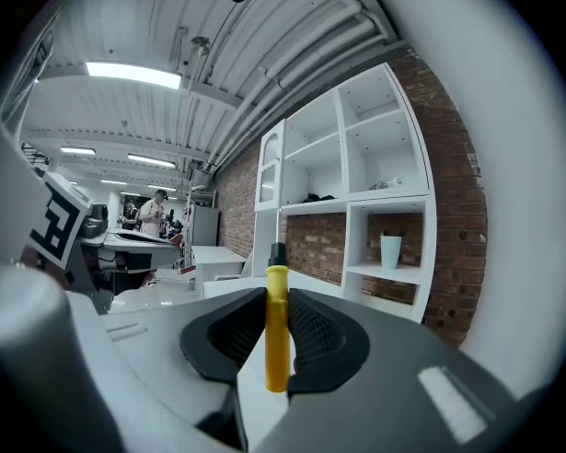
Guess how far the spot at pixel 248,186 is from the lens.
74.6 inches from the camera.

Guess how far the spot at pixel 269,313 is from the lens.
4.0 inches from the camera.

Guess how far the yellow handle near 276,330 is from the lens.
3.8 inches from the camera.

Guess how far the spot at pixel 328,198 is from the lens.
29.4 inches from the camera.

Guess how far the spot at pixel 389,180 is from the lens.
22.5 inches from the camera.

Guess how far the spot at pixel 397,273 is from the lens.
15.1 inches from the camera.

